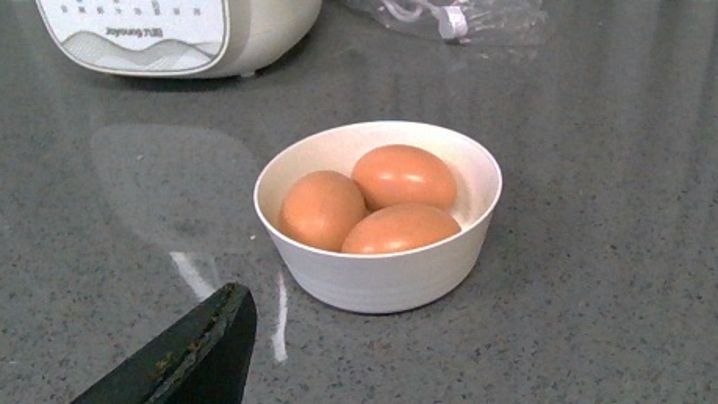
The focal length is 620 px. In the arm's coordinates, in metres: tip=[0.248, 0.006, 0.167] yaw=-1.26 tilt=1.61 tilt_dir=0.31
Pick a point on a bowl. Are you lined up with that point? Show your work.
Bowl: pixel (393, 282)
Spot straight below the gripper: below the image
Gap right in the image: about -0.034 m
Gap up in the image: about 0.131 m
Image right, in the arm's axes = (cos(yaw), sin(yaw)) = (cos(-1.26), sin(-1.26)) = (0.306, -0.952)
Image up, in the arm's axes = (-sin(yaw), cos(yaw)) = (0.952, 0.306)
Move = gap right * image right + gap up * image up = -0.034 * (0.306, -0.952) + 0.131 * (0.952, 0.306) = (0.114, 0.072) m
Goal = tip + move = (0.248, 0.006) + (0.114, 0.072) = (0.362, 0.078) m
Length of the move = sqrt(0.114^2 + 0.072^2) = 0.135 m
Lined up (within 0.02 m)? 0.135 >= 0.02, so no
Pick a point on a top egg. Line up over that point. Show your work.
Top egg: pixel (398, 173)
Spot straight below the gripper: below the image
Gap right in the image: about -0.036 m
Gap up in the image: about 0.199 m
Image right, in the arm's axes = (cos(yaw), sin(yaw)) = (cos(-1.26), sin(-1.26)) = (0.306, -0.952)
Image up, in the arm's axes = (-sin(yaw), cos(yaw)) = (0.952, 0.306)
Move = gap right * image right + gap up * image up = -0.036 * (0.306, -0.952) + 0.199 * (0.952, 0.306) = (0.178, 0.095) m
Goal = tip + move = (0.248, 0.006) + (0.178, 0.095) = (0.426, 0.101) m
Length of the move = sqrt(0.178^2 + 0.095^2) = 0.202 m
Already lined up (within 0.02 m)? 0.202 >= 0.02, so no
